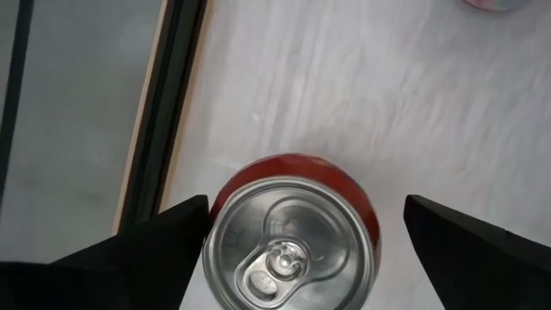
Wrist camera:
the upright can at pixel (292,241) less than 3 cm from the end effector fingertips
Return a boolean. True
